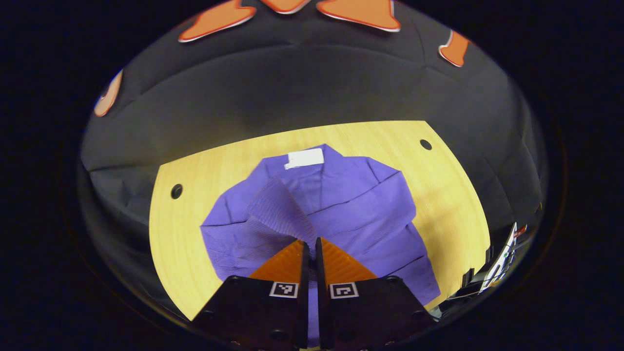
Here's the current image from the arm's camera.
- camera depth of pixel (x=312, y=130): 19.3in
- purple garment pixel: (x=360, y=214)
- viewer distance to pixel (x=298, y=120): 17.3in
